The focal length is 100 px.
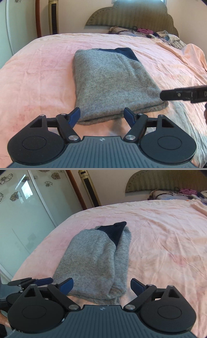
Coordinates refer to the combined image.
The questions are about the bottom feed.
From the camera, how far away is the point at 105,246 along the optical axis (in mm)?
237

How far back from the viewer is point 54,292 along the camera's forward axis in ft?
0.227

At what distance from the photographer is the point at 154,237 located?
0.259 metres

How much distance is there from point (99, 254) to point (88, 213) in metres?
0.548

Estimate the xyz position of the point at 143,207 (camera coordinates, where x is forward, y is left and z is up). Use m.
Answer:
(0.448, -0.228, 0.270)

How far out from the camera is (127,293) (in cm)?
17.2

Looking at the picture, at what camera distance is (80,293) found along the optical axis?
0.598 ft

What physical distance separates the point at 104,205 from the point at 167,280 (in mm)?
1537

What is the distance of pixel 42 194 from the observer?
2.544 ft

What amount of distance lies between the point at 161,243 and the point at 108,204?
140.8 centimetres

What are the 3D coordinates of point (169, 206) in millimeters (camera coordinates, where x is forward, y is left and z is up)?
(394, -383, 289)

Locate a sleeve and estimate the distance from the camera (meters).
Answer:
[123, 254], 0.216 meters

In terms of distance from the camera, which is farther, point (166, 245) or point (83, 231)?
point (83, 231)

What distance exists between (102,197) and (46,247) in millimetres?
1266

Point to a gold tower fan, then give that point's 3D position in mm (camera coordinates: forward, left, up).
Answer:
(90,189), at (1082, 159, 919)

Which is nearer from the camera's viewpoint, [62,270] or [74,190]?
[62,270]

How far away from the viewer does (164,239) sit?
0.769ft

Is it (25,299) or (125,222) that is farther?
(125,222)

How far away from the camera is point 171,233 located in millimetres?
239
